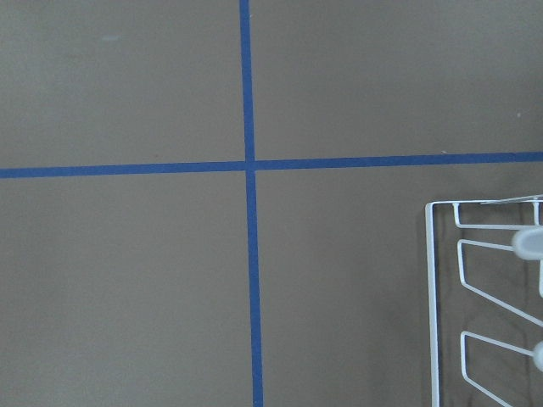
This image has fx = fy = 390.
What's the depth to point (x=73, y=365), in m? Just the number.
0.353

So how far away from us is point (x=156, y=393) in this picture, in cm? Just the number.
35.7

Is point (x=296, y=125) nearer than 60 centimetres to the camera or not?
yes

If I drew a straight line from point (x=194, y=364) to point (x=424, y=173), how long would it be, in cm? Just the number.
27.3

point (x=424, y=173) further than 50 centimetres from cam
no

